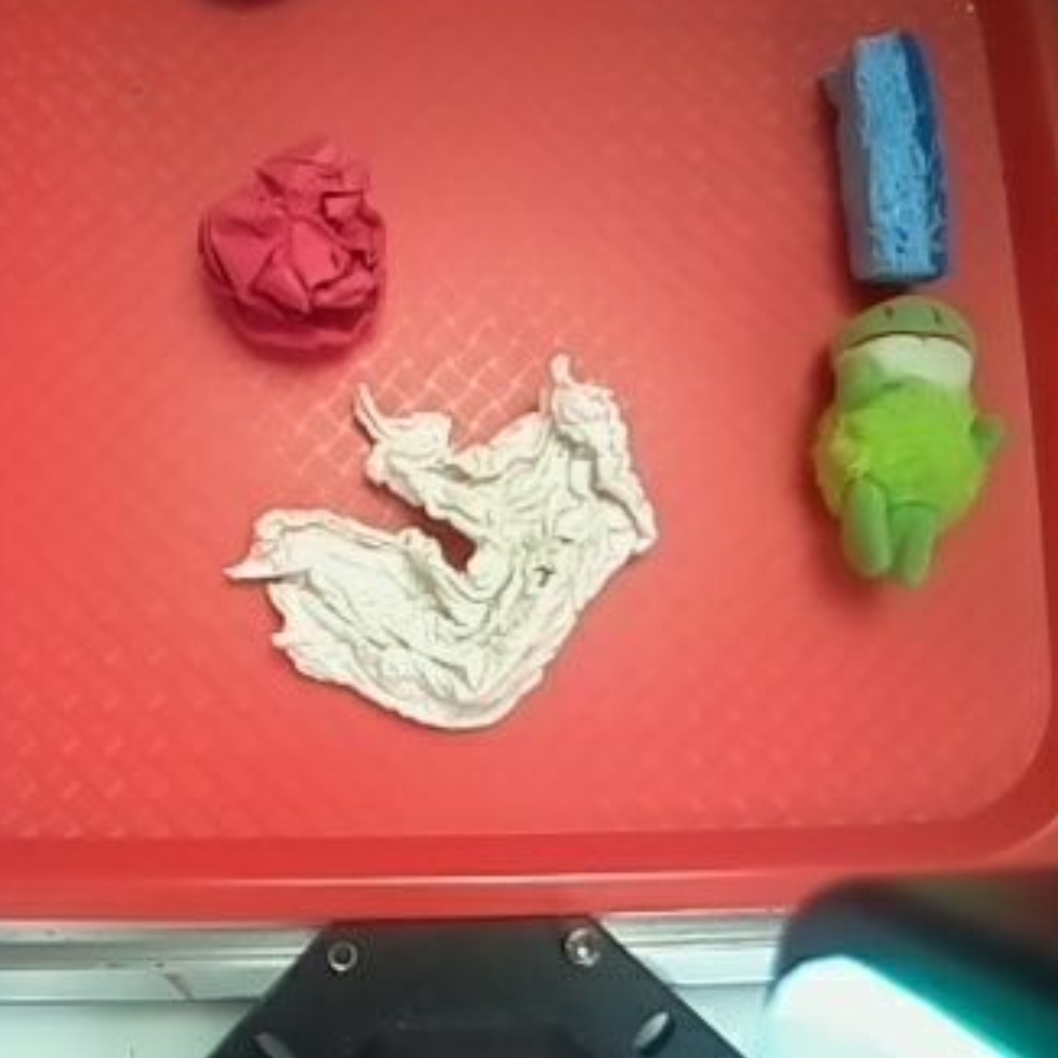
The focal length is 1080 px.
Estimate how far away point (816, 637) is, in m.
0.316
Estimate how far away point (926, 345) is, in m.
0.296
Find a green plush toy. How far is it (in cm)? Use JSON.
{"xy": [907, 433], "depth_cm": 28.9}
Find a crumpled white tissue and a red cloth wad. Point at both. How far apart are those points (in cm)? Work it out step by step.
Crumpled white tissue: at (511, 608), depth ≈ 30.7 cm
Red cloth wad: at (293, 245), depth ≈ 29.6 cm
Gap in the image plane ≈ 11.8 cm
Depth gap = 30.7 − 29.6 = 1.1 cm
Total distance = √(gap in the image plane² + depth gap²) = √(11.8² + 1.1²) = 11.9 cm
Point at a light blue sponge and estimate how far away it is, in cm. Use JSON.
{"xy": [884, 154], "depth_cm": 30.7}
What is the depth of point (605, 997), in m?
0.280
